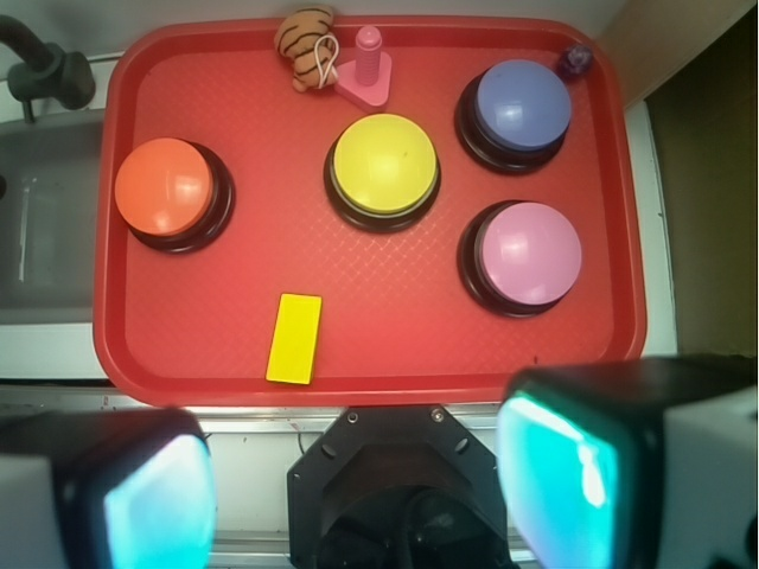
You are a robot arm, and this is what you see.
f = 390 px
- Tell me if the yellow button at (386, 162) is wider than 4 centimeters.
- Yep.
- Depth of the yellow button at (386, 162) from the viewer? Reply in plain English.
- The z-distance from the camera to the yellow button at (386, 162) is 27.2 centimeters.
